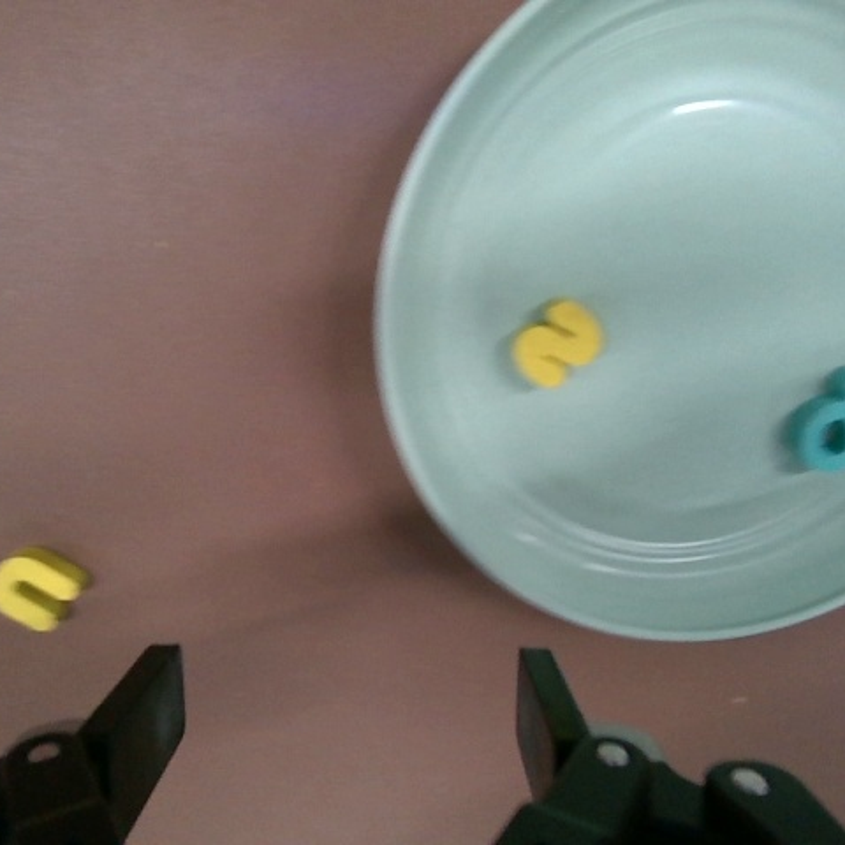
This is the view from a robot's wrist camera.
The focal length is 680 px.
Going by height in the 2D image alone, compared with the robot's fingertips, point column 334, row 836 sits lower.
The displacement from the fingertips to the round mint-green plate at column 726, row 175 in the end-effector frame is 0.105 metres to the right, 0.127 metres up and 0.044 metres forward.
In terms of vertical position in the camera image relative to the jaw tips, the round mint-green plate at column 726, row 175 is further up.
